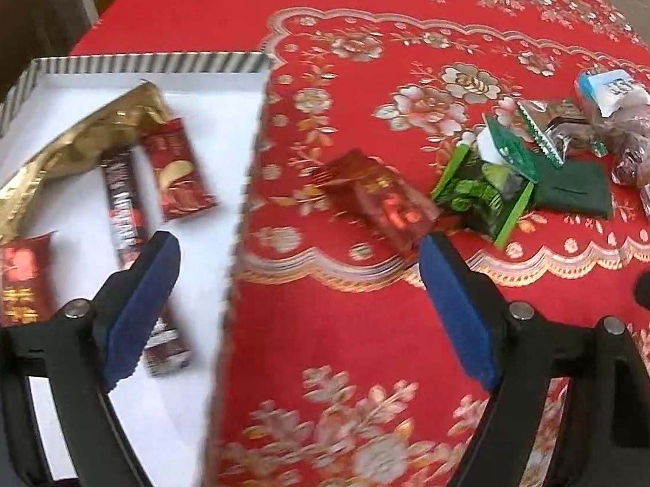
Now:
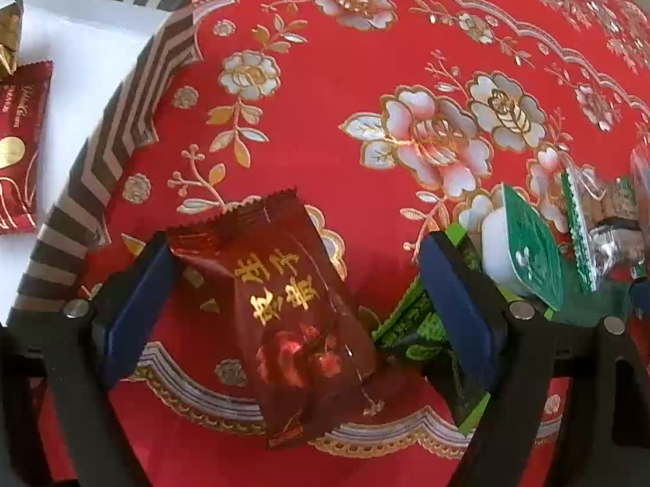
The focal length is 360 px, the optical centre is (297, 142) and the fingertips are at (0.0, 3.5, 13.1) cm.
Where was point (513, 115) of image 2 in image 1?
[474, 84]
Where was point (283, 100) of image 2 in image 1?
[337, 109]
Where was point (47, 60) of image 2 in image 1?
[176, 117]
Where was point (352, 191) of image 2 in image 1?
[390, 144]
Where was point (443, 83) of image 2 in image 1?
[424, 79]
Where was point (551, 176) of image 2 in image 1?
[512, 112]
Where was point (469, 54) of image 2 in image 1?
[435, 57]
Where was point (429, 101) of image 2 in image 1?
[418, 90]
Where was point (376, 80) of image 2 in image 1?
[384, 86]
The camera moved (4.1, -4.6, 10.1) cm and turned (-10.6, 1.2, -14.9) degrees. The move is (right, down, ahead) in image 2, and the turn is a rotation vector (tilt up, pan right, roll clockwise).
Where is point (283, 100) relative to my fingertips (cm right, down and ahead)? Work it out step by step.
Same point in image 1: (337, 109)
Lens distortion: small
Without the rotation = (337, 109) rotated by (10.6, -1.2, 14.9) degrees = (347, 52)
Parallax in x = 347 - 283 = 64 px
Pixels from centre = 347 - 297 = 50 px
Depth = (focal length * move right - pixels from centre * move ahead) / parallax = (360 * 4.1 - 50 * 10.1) / 64 = (1476 - 505) / 64 = 971 / 64 = 15.2 cm
Right of the camera = (x - centre x) * depth / focal length = (283 - 297) * 15.2 / 360 = -0.6 cm
Down from the camera = (y - centre y) * depth / focal length = (100 - 142) * 15.2 / 360 = -1.8 cm
Offset = (right, down, depth) - fingertips = (-0.6, -1.8, 15.2) - (0.0, 3.5, 13.1) = (-0.6, -5.3, 2.1) cm
Would closing now pinch that exact spot? no
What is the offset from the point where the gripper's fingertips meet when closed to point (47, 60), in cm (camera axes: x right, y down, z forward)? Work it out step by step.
Same point in image 1: (176, 117)
Lens distortion: too large to triangulate
Depth by eye: about 13.8 cm
Right of the camera: about -12.0 cm
Down from the camera: about -3.9 cm
Offset = (right, down, depth) - fingertips = (-12.0, -3.9, 13.8) - (0.0, 3.5, 13.1) = (-12.0, -7.4, 0.7) cm
Would closing now pinch that exact spot? no
